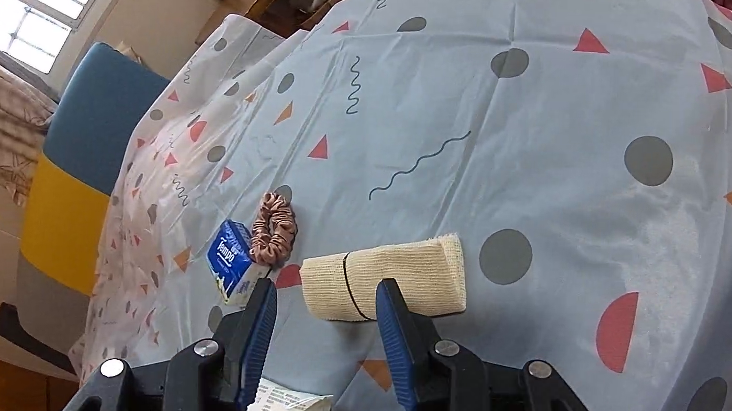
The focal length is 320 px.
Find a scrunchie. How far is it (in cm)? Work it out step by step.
Position in the image: (274, 228)
Edge pixels: (264, 266), (283, 195)
Size in pixels = √((283 − 264)² + (266 − 195)²) = 73 px
True size ≈ 6.5 cm
Distance from the camera = focal length × true size ÷ size in pixels = 320 × 6.5 ÷ 73 = 28.5 cm
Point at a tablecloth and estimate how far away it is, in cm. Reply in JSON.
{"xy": [542, 148], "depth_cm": 15.7}
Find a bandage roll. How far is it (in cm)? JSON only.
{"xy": [416, 273], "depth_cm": 15.8}
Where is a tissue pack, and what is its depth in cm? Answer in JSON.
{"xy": [235, 266], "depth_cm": 28.4}
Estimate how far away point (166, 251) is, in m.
0.395
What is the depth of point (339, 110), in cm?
30.4
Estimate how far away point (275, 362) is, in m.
0.245
